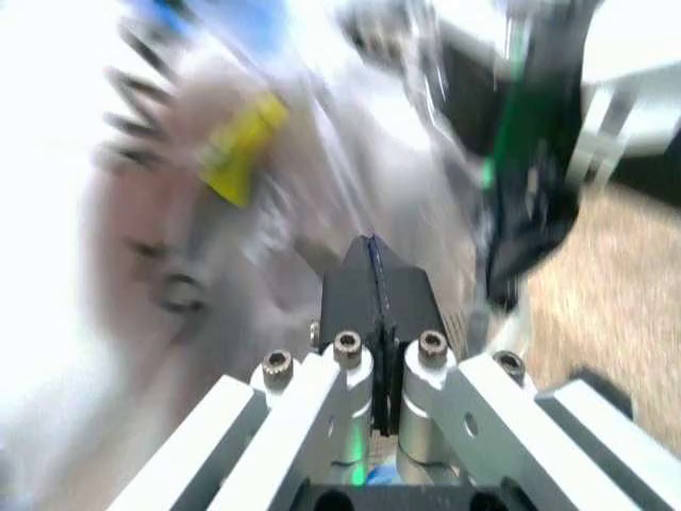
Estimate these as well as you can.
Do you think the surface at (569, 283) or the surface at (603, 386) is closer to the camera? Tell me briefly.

The surface at (603, 386) is nearer the lens.

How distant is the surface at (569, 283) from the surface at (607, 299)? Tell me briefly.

Somewhere around 0.045 metres.

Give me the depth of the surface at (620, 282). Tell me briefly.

The surface at (620, 282) sits about 0.474 metres away.

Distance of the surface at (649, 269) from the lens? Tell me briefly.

Estimated at 0.474 metres.

